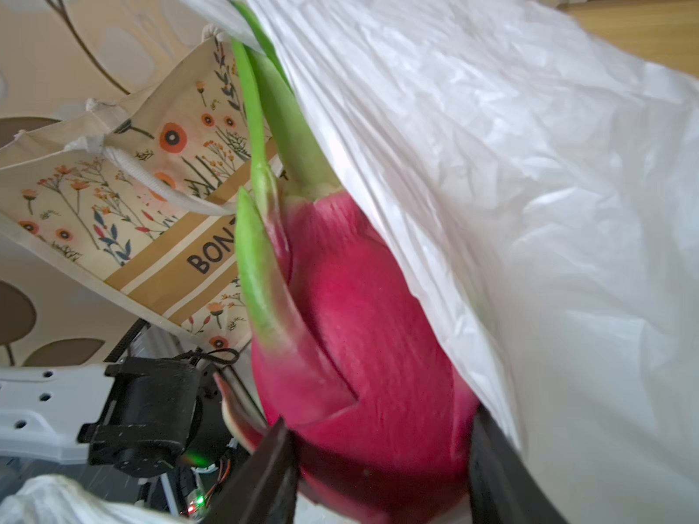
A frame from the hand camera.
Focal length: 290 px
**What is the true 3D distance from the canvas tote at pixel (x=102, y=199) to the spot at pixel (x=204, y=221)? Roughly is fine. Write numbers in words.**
Four inches

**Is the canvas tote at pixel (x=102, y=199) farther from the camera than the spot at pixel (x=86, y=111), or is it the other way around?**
The spot at pixel (x=86, y=111)

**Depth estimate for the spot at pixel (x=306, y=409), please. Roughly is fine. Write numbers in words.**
Three inches

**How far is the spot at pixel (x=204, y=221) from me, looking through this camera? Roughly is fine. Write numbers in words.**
Fifteen inches

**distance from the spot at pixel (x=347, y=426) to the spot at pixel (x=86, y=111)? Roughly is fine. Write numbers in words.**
Twenty inches

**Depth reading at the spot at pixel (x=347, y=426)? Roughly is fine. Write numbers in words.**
Three inches

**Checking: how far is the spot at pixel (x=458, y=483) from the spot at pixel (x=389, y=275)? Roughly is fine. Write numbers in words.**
Two inches

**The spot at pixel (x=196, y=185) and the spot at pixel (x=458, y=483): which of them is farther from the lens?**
The spot at pixel (x=196, y=185)

